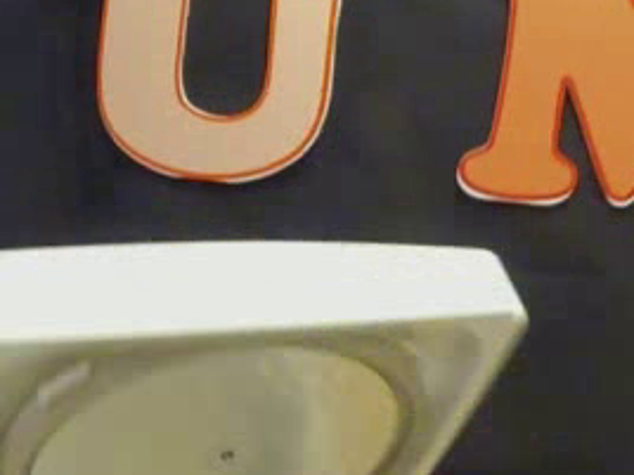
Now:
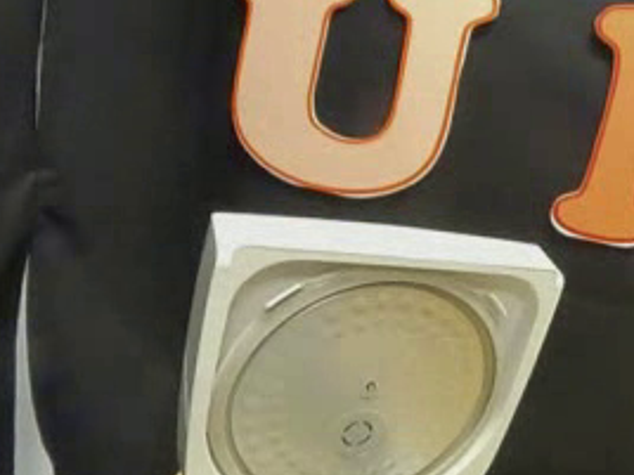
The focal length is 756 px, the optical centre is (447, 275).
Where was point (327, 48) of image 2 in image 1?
[191, 19]
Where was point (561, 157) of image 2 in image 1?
[462, 109]
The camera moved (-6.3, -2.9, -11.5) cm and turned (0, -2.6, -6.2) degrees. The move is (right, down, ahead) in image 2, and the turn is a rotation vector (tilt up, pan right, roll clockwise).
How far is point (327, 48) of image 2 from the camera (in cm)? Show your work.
Same point in image 1: (191, 19)
Lens distortion: too large to triangulate
Estimated depth ≈ 87.2 cm
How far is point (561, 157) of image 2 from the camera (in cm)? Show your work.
Same point in image 1: (462, 109)
Lens distortion: too large to triangulate
Estimated depth ≈ 86.4 cm
